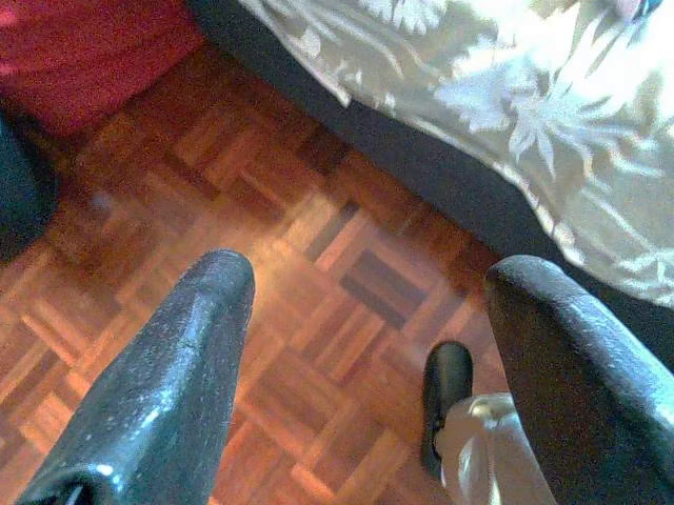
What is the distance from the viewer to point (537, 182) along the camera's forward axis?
16.36 inches

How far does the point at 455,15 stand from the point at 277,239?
0.455 meters

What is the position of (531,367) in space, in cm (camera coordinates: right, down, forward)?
(3.8, 2.2, 8.3)

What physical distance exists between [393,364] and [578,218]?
36.9 cm

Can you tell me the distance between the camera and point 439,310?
67.4cm

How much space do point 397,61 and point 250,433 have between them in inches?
22.04

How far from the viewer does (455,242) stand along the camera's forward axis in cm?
68.7

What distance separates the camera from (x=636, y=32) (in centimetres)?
28.4

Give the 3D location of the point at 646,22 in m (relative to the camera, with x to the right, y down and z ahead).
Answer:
(0.205, -0.153, 0.280)

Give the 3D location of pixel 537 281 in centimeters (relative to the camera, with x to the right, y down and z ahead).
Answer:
(3.9, 0.5, 8.4)

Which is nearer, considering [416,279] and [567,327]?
[567,327]

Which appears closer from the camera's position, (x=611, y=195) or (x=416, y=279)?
(x=611, y=195)

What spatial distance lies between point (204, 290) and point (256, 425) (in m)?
0.648

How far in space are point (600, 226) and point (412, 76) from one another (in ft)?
0.720

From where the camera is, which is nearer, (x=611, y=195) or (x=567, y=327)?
(x=567, y=327)

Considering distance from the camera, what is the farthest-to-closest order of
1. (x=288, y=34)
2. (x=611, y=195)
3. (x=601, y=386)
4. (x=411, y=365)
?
1. (x=411, y=365)
2. (x=288, y=34)
3. (x=611, y=195)
4. (x=601, y=386)

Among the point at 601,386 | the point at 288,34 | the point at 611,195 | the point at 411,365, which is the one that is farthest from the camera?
the point at 411,365

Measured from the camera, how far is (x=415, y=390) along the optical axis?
662 millimetres

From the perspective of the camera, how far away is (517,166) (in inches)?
16.65

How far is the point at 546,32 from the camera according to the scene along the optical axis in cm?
30.3

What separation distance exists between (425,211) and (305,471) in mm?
446

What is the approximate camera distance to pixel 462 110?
1.334 ft

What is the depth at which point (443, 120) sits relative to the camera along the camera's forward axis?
0.438 metres
